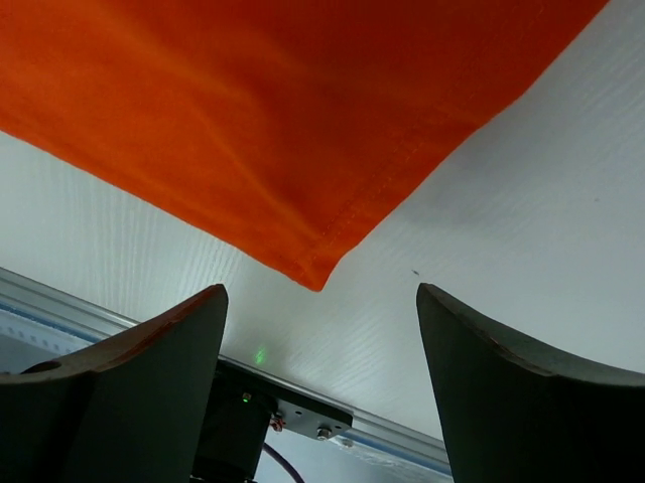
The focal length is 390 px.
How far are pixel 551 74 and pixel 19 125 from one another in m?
0.215

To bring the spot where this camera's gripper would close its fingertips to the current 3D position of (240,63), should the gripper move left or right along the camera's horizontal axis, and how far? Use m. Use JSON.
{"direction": "left", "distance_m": 0.027}

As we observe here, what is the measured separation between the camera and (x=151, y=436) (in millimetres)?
88

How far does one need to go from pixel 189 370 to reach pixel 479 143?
0.402 ft

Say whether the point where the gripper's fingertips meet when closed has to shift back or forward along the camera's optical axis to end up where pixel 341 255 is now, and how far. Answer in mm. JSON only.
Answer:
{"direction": "forward", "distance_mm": 42}

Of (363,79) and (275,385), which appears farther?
(275,385)

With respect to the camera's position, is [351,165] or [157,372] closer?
[157,372]

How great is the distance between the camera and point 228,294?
0.248 meters

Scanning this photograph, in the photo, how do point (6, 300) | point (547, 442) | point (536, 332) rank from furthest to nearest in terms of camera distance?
point (6, 300)
point (536, 332)
point (547, 442)

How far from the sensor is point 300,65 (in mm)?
131

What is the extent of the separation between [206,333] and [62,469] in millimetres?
63

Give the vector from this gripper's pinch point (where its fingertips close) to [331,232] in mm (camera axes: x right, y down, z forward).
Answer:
(5, -24, 33)

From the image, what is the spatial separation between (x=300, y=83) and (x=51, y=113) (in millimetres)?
114

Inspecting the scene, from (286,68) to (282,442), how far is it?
407mm

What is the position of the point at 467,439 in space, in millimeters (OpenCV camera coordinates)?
(37, 50, 100)

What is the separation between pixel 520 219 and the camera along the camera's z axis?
0.162 metres

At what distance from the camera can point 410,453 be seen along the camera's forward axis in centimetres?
38.6

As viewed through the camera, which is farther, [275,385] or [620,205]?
[275,385]

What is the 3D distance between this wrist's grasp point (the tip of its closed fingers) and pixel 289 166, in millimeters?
53

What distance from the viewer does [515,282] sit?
18.9 centimetres

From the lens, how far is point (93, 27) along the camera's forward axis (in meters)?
0.137

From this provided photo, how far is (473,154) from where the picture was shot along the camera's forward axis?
5.72 inches

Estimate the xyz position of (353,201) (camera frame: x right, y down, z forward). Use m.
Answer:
(0.013, -0.019, 0.168)

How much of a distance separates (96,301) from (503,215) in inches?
11.15

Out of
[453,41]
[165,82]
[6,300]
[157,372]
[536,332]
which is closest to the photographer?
[157,372]

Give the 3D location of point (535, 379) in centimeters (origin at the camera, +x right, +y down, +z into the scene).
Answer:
(3.6, 2.3, 6.7)

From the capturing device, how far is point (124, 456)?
2.99 inches
